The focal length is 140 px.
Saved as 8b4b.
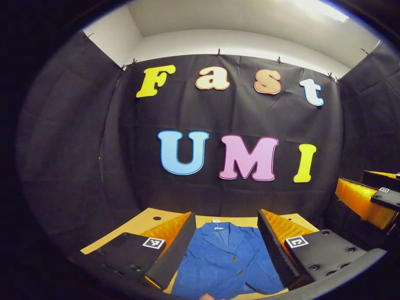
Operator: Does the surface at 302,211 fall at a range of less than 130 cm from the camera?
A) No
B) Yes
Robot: B
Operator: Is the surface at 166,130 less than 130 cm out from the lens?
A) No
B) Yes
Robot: B
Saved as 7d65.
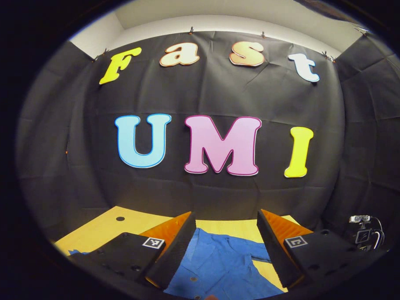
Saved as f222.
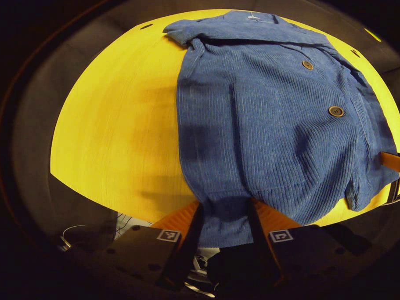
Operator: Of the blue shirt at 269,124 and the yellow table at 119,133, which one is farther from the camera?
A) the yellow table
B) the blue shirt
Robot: A
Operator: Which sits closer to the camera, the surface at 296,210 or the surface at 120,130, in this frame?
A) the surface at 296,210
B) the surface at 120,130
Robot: A
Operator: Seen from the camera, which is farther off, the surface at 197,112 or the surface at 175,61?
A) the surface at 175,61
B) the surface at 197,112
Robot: A
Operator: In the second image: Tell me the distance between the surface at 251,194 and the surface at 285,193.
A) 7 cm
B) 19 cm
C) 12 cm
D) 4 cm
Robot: B
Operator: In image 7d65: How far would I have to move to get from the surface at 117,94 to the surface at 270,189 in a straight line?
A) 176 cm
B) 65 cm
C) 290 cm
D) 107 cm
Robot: D
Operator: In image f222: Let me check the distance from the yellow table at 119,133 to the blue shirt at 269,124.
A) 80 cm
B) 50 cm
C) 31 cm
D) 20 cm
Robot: D
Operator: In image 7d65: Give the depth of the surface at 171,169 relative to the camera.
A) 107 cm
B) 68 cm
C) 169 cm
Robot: B
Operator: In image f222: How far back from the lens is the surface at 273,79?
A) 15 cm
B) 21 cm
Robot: A
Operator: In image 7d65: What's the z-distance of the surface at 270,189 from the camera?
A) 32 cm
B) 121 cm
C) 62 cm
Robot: C
